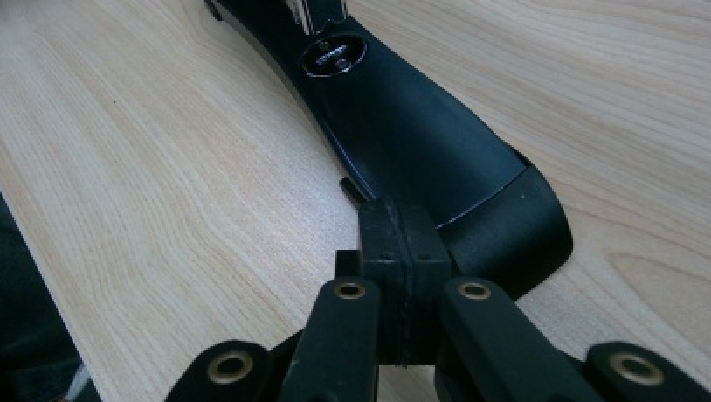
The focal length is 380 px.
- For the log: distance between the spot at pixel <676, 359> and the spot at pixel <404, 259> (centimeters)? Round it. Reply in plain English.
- From the spot at pixel <676, 359> to the spot at pixel <404, 259> it is 8 cm.
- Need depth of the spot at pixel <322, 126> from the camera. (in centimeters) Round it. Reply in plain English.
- The estimated depth of the spot at pixel <322, 126> from the camera is 14 cm.
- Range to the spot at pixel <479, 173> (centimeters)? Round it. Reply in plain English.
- In camera coordinates, the spot at pixel <479, 173> has a depth of 11 cm.
